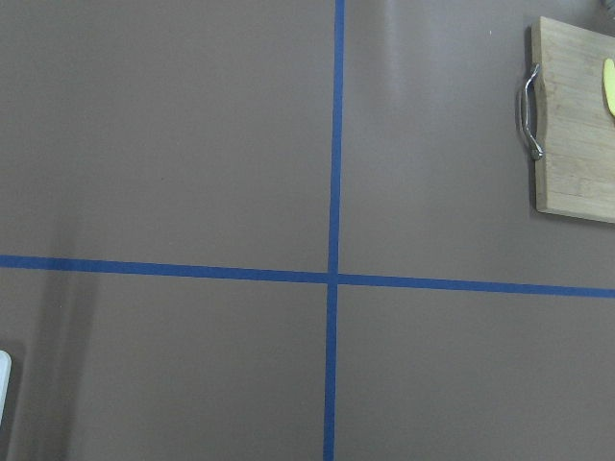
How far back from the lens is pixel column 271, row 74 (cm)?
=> 44.8 cm
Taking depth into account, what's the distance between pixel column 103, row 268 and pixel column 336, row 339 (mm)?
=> 217 mm
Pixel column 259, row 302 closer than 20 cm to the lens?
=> no
